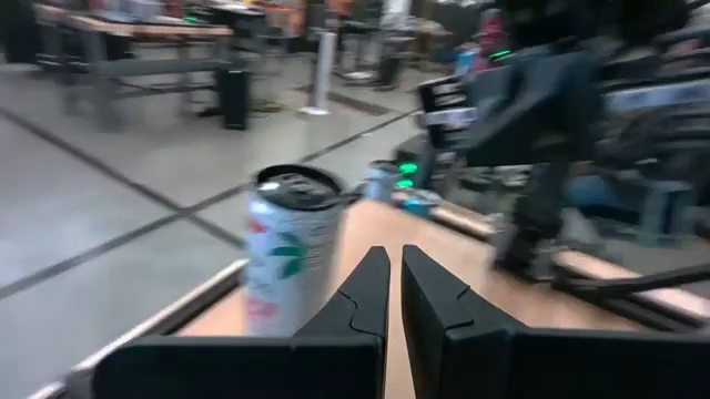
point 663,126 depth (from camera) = 0.19 m
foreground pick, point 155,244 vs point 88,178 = Point 155,244
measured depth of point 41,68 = 3.68 m
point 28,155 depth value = 2.41 m
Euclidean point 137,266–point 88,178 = 1.01 m
